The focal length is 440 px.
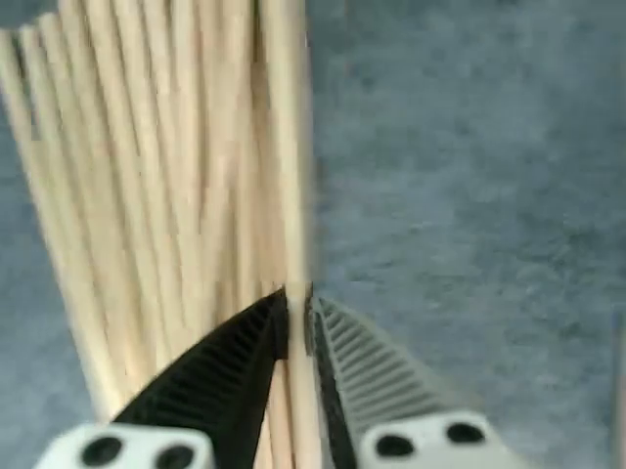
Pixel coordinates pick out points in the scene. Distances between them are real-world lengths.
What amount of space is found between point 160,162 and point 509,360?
0.359ft

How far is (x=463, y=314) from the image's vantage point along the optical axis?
123 mm

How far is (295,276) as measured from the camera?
11.9cm

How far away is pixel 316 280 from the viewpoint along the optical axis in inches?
4.80

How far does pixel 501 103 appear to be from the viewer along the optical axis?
109 mm

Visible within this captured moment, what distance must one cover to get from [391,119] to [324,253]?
39 mm

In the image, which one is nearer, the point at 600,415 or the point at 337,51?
the point at 337,51

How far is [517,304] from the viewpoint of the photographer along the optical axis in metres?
0.122

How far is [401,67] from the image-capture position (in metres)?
0.108

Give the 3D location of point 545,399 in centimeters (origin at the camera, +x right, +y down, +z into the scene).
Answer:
(6.7, 4.8, 12.9)

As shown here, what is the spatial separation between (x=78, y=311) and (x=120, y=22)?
7.8cm

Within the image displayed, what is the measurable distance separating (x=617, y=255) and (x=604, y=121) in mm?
35

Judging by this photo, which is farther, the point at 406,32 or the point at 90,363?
the point at 90,363

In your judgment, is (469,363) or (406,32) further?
(469,363)

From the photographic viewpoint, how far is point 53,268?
0.417ft

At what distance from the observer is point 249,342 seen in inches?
4.13

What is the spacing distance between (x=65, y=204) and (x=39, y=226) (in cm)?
1.5

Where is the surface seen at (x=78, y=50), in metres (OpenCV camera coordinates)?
(-0.056, -0.044, 0.106)

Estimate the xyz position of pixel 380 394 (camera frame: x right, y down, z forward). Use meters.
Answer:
(0.013, 0.031, 0.086)

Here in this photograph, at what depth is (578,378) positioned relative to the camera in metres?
0.126

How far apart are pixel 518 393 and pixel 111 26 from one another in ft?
0.475
